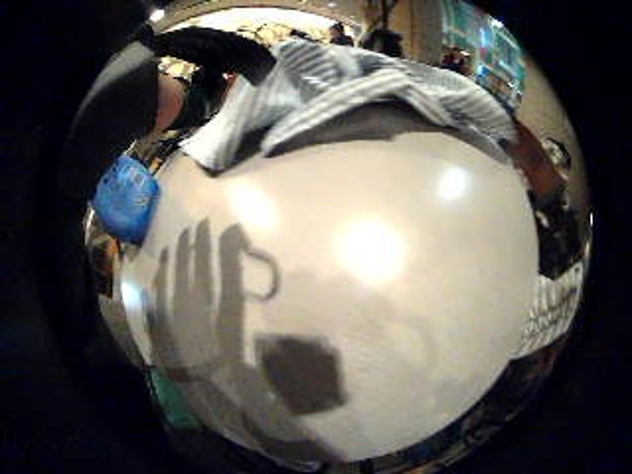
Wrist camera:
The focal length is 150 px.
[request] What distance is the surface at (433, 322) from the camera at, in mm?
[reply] Around 61 millimetres.
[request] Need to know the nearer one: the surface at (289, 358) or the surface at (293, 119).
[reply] The surface at (289, 358) is nearer the lens.
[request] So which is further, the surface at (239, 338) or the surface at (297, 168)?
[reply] It's the surface at (297, 168).
